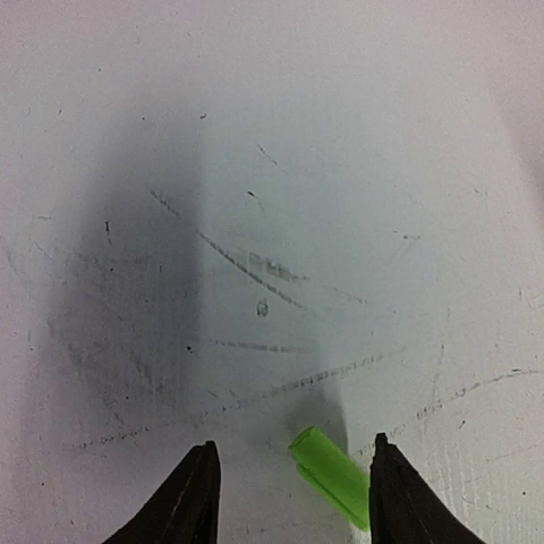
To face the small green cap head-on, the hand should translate 0.4 in to the right and 0.7 in down.
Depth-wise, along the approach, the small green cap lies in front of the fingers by 0.2 in.
